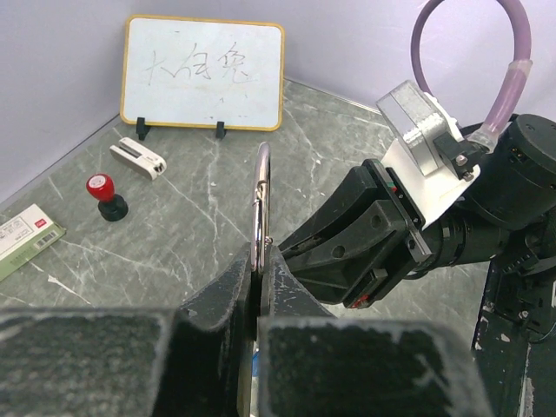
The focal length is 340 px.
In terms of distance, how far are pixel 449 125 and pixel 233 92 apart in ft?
1.722

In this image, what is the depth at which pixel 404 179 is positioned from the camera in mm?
217

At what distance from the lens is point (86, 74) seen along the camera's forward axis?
0.603m

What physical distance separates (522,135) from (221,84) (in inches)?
21.18

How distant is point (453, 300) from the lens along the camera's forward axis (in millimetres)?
478

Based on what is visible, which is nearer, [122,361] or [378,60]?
[122,361]

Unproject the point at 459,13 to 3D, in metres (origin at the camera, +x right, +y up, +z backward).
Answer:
(0.310, 0.336, -0.572)

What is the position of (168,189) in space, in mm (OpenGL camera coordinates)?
(-184, 36, -574)

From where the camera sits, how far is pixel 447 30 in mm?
598

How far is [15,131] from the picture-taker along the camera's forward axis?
0.538 meters

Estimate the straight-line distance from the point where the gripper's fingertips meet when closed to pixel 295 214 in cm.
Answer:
40.7

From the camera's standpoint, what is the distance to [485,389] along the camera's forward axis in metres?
0.410

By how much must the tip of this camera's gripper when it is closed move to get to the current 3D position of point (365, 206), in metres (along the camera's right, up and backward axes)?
(0.057, 0.022, -0.077)

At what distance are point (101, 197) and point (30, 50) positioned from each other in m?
0.250

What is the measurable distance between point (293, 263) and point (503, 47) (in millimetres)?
594

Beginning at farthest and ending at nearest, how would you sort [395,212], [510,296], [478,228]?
[510,296]
[478,228]
[395,212]

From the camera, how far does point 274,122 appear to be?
0.642 meters

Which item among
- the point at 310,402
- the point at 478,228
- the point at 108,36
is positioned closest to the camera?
the point at 310,402

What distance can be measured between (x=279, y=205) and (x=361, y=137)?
0.236m

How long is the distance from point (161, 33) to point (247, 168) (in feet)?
1.014

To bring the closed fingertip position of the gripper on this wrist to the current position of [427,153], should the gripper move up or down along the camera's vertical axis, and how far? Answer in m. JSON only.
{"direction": "up", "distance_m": 0.050}

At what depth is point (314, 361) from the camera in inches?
1.23

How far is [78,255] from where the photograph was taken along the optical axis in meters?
0.496

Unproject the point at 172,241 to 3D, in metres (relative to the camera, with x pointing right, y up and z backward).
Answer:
(-0.159, -0.046, -0.517)

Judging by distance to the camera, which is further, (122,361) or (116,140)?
(116,140)

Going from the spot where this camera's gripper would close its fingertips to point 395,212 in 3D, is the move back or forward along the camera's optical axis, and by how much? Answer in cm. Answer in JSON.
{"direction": "forward", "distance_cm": 5.5}

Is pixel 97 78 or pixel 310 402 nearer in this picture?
pixel 310 402
